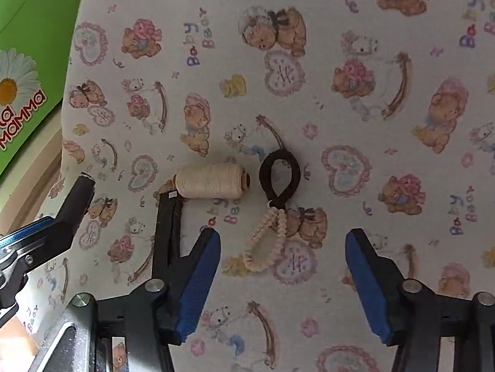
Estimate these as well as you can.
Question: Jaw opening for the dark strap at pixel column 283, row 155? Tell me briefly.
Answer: Around 2.9 centimetres, I'd say.

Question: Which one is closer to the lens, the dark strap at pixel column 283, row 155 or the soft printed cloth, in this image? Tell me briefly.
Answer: I'd say the soft printed cloth.

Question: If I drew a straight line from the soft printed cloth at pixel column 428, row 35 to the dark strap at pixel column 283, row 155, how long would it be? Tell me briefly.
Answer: Approximately 11.7 centimetres.

